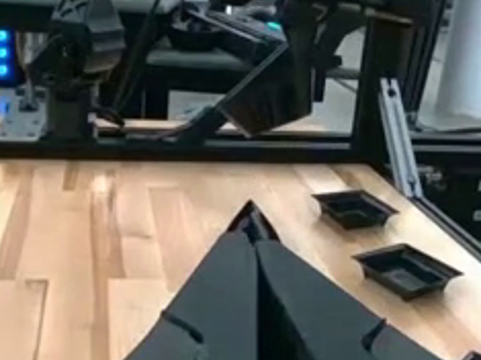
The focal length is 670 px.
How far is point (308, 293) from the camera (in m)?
0.084
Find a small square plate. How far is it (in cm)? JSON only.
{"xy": [410, 275], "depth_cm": 54.5}
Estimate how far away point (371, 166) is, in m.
0.815
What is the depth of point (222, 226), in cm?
62.6
